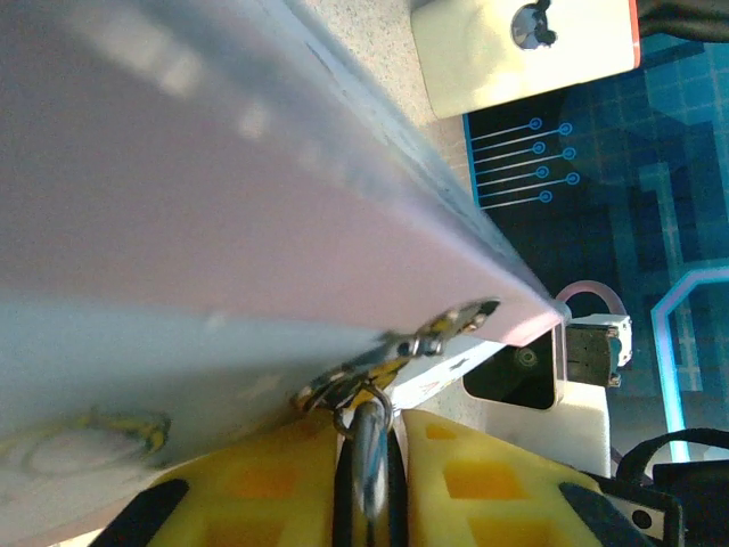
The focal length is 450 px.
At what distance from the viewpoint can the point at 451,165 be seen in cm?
54.6

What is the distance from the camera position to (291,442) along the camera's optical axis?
0.246 ft

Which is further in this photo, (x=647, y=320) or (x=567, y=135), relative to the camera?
(x=567, y=135)

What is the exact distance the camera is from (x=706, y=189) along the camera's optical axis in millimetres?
554

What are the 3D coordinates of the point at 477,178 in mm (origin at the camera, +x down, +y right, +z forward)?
(-148, 178, 694)

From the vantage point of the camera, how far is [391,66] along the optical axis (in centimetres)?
40.3

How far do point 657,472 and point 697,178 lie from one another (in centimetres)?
50.6

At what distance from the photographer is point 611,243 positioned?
1.982ft

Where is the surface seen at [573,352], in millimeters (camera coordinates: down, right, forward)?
(31, 82, 173)

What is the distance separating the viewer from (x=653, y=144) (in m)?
0.583

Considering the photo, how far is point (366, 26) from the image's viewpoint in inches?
14.32

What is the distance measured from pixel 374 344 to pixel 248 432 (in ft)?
0.095

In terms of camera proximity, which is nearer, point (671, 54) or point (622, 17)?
point (622, 17)

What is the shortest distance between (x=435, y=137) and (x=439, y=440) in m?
0.467

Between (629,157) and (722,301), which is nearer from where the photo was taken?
(722,301)

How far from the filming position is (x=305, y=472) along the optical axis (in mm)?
66

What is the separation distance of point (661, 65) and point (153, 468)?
0.730 m

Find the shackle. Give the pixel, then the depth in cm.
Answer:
(369, 449), 6.4 cm
